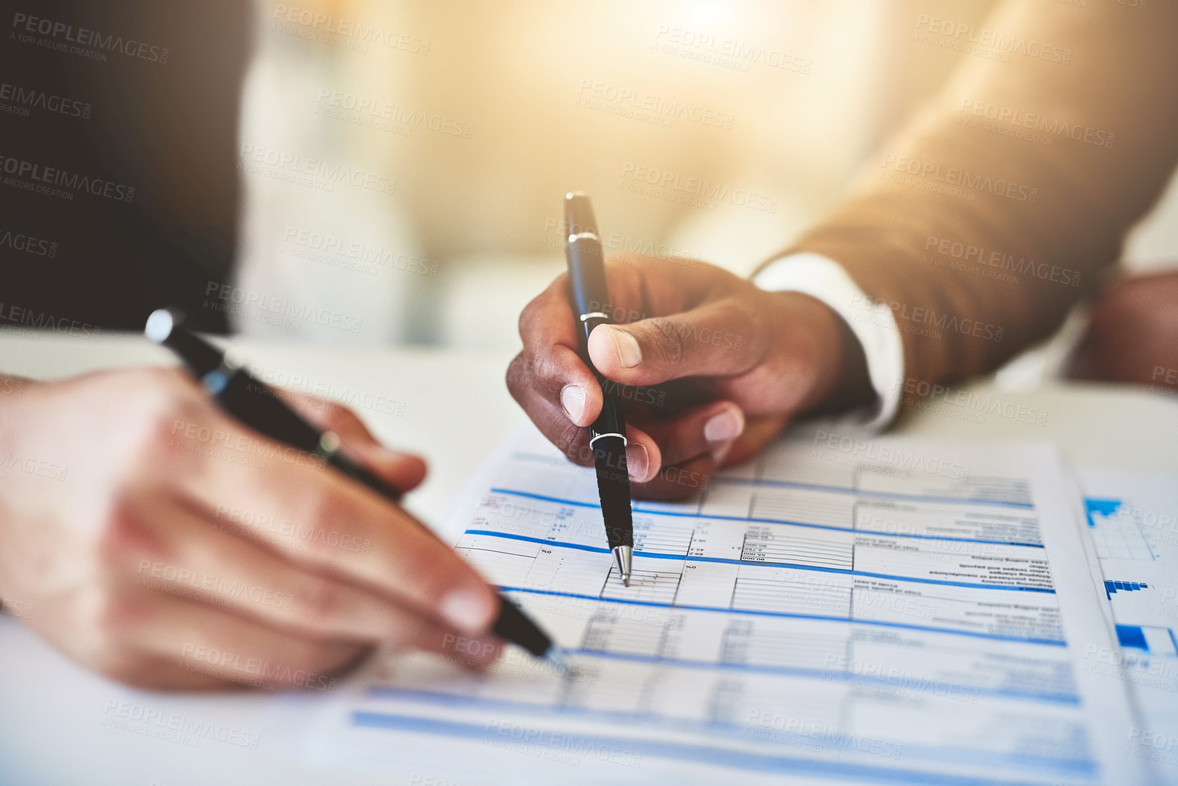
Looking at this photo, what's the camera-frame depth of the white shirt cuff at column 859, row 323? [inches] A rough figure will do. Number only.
15
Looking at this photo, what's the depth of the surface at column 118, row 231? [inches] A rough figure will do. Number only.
21
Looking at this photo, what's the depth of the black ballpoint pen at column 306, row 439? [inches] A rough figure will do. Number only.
9
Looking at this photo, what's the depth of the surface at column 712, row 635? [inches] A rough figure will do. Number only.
10
